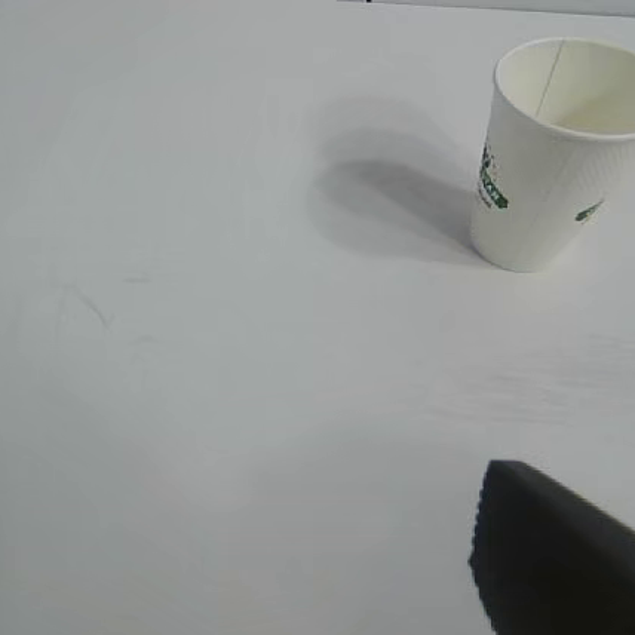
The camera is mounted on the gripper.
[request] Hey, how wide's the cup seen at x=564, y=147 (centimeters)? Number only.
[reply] 8
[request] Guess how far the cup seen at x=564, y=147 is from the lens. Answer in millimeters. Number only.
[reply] 395
